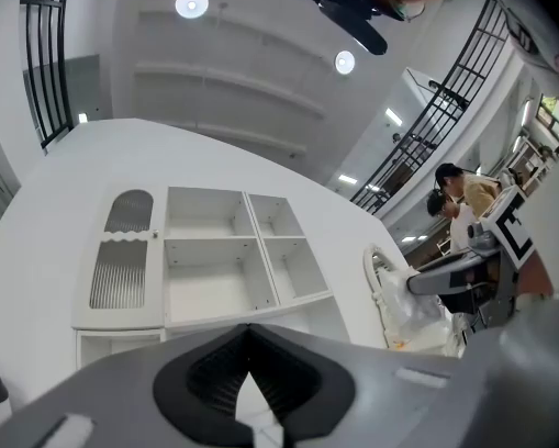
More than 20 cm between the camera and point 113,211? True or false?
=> true
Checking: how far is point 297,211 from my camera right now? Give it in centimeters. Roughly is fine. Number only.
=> 145
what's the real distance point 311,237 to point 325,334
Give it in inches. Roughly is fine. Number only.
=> 29
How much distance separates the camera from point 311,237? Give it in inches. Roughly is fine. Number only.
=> 51
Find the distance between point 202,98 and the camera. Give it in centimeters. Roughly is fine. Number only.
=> 354
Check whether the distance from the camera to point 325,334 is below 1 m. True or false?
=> true
